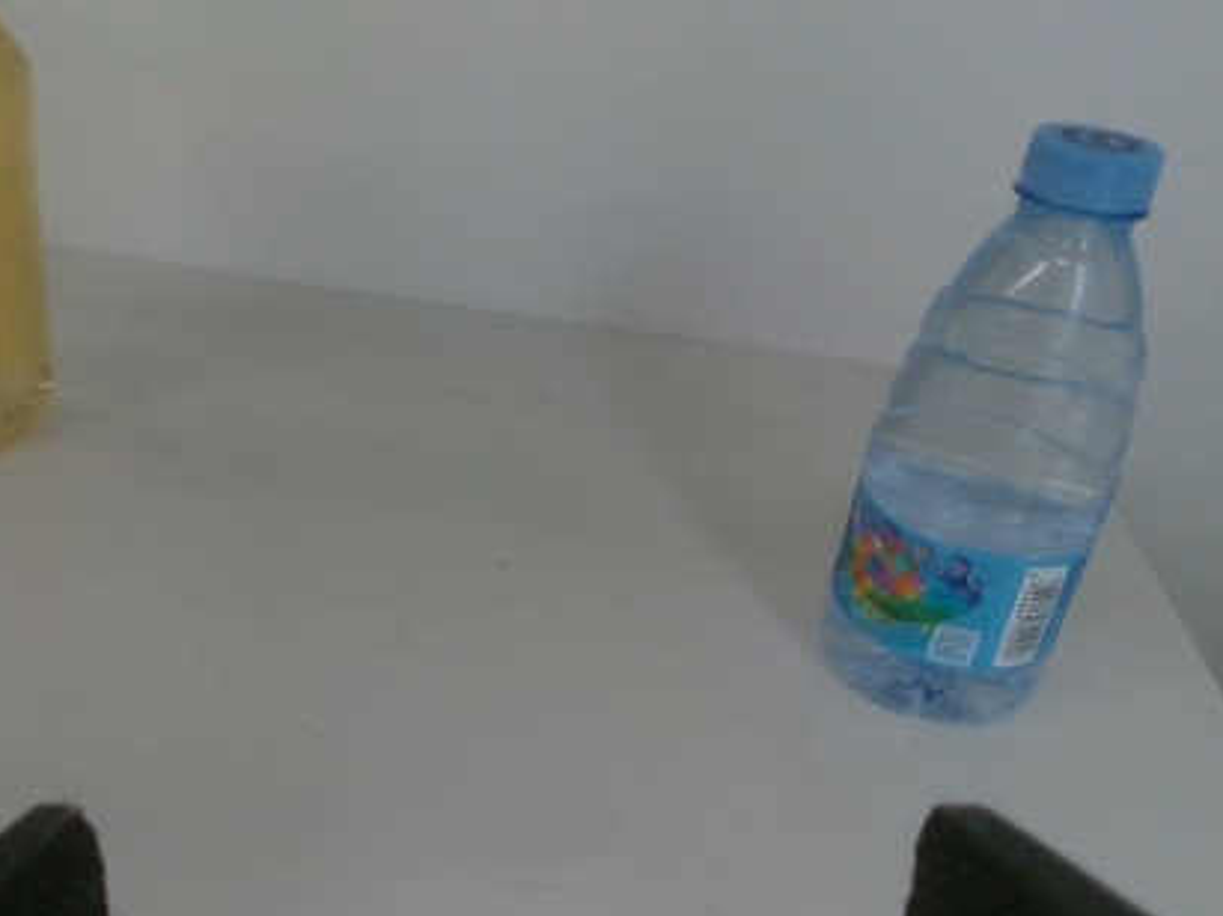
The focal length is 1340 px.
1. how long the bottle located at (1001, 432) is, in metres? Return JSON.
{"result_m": 0.165}
